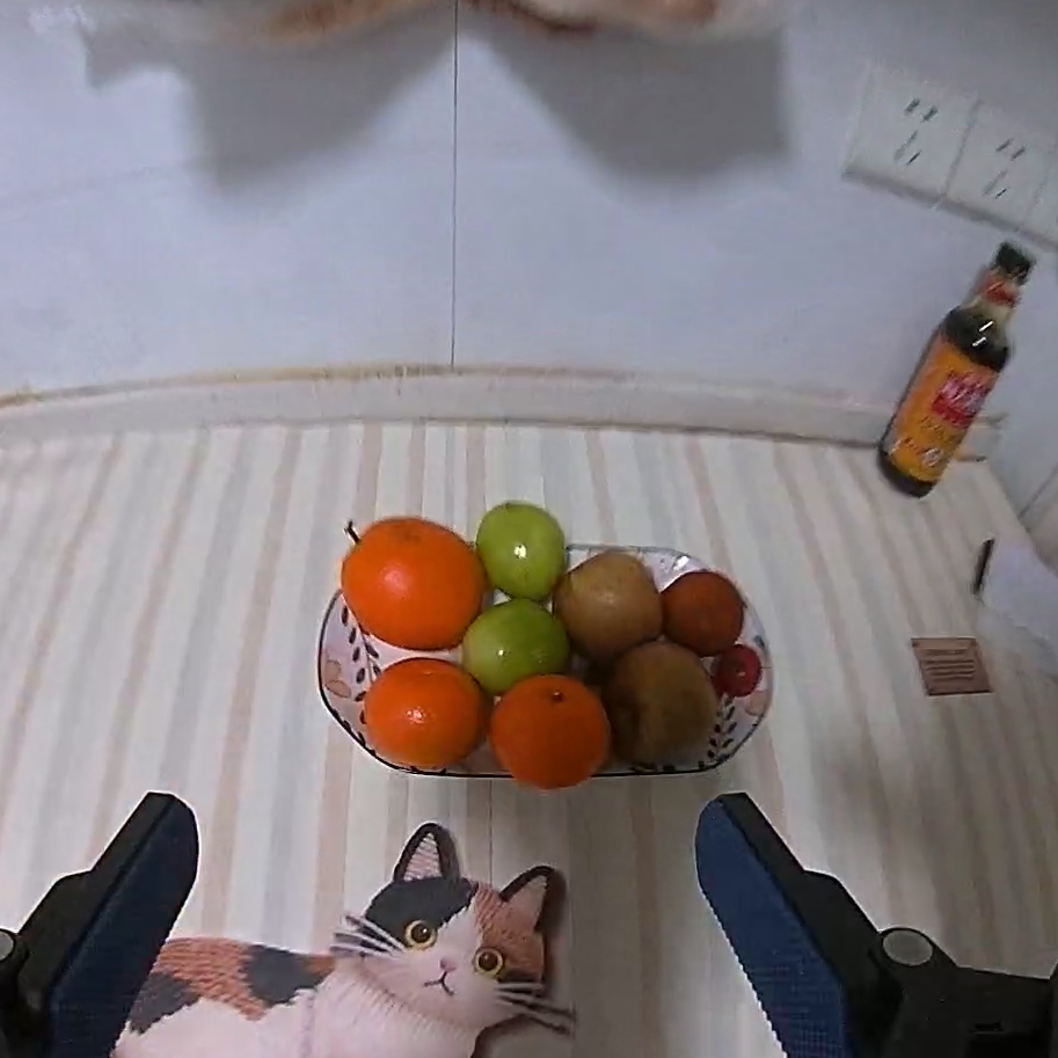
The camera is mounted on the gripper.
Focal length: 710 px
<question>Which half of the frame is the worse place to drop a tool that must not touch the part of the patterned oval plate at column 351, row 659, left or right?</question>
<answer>left</answer>
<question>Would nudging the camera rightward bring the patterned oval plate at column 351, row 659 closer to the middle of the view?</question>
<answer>no</answer>
